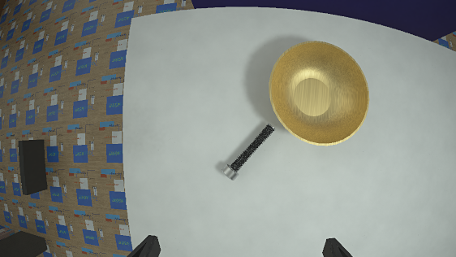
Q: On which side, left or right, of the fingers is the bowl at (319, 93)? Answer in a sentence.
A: Relative to my fingers, the bowl is on my right.
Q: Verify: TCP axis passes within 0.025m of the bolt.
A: no
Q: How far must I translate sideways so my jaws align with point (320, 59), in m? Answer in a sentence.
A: Relative to the jaws, the side-to-side position of point (320, 59) is 0.119m right.
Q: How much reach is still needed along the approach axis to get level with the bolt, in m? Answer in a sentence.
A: Looking down the gripper's axis, the fingertips are behind the bolt by 0.216m.
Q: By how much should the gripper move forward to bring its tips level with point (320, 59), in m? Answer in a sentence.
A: Only counting the approach direction, point (320, 59) is forward of the fingertip plane by 0.259m.
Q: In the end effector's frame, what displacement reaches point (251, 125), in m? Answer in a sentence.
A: The gripper-frame move from the fingertips to point (251, 125) is 0.014m right, 0.006m up and 0.248m forward.
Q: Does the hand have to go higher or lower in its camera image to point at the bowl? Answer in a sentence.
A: In the camera picture, the vertical way to aim at the bowl is up.
